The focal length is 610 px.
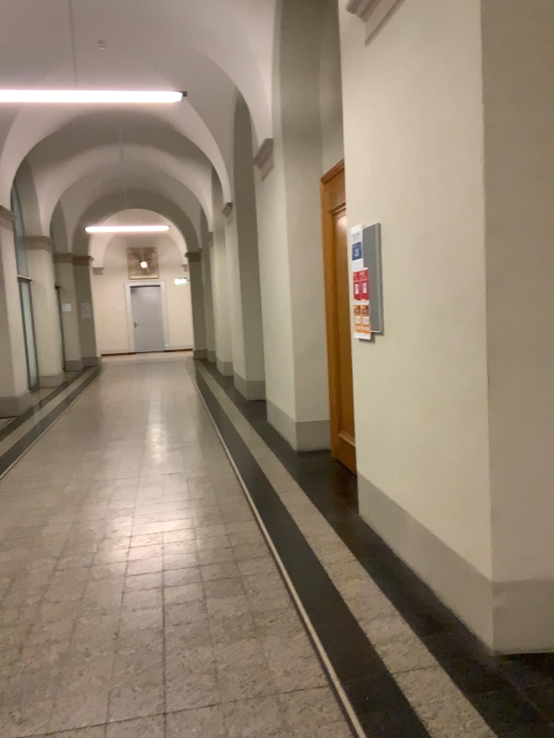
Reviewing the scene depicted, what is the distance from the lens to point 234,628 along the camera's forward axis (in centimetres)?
268

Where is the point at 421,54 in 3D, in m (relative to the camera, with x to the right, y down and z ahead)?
(0.63, -1.34, 2.66)

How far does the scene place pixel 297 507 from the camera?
422 cm

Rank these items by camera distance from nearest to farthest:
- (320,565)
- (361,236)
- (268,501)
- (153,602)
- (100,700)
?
(100,700), (153,602), (320,565), (361,236), (268,501)

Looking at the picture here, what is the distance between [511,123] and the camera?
87.4 inches

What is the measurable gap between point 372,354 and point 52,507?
2.61m

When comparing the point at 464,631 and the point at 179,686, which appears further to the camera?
the point at 464,631

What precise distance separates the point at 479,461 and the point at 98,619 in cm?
185

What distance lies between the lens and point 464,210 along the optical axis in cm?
237

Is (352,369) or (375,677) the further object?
(352,369)

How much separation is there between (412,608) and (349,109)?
2.80m

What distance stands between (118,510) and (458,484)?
8.59ft

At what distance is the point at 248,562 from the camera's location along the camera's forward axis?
3.36 meters

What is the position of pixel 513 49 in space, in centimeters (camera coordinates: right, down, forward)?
(86, -113, 220)

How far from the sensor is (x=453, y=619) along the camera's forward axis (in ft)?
8.63

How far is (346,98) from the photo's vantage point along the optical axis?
372 centimetres

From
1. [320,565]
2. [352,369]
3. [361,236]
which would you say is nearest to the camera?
[320,565]

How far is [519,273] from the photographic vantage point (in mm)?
2232

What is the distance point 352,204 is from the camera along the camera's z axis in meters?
3.68

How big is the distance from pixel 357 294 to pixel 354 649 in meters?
1.99

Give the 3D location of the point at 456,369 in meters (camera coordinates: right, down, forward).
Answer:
(0.75, 0.03, 2.53)

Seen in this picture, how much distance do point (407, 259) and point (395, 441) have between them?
0.98 metres

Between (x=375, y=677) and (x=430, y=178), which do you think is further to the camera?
(x=430, y=178)
